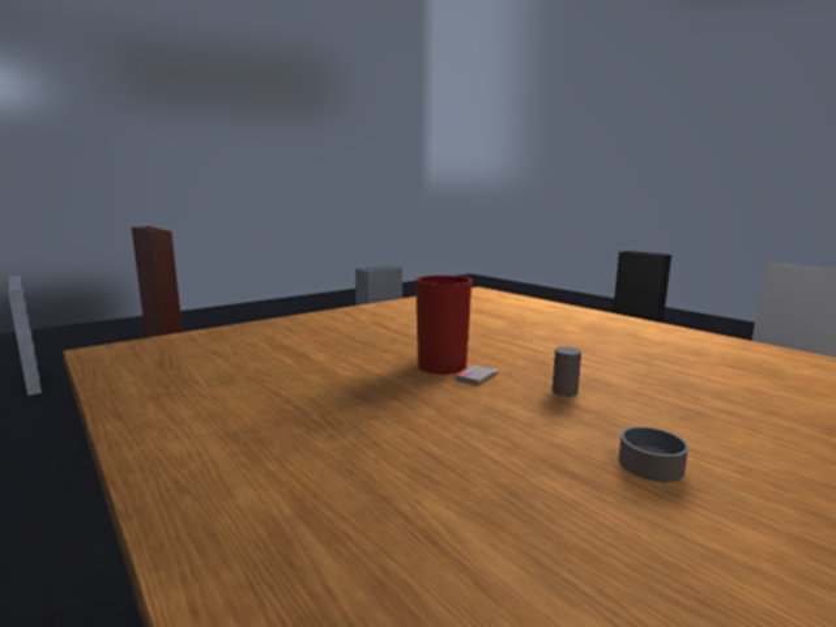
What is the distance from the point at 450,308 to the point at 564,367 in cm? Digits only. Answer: 17.8
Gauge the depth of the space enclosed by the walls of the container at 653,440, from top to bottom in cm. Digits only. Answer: 2.0
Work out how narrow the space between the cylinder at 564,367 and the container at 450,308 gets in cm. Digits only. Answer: 13.5
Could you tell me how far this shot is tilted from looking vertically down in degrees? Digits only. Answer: 77
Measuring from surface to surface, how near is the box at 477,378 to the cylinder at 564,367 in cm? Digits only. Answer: 8.6
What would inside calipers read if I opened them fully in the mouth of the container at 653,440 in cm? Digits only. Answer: 5.5
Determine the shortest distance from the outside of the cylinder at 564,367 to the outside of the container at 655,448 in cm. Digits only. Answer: 14.3
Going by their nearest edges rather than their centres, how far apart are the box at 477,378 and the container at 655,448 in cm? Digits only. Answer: 22.2
